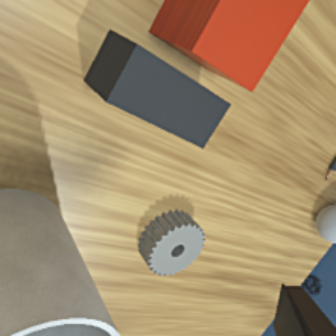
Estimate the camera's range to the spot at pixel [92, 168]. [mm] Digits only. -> 249
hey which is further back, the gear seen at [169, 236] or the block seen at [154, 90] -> gear
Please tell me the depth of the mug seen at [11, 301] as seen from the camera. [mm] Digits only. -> 153
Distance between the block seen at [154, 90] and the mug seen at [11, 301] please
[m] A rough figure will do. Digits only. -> 0.12
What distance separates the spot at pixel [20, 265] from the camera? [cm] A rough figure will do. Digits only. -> 17
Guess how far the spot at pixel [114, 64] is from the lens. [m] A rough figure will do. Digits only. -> 0.19
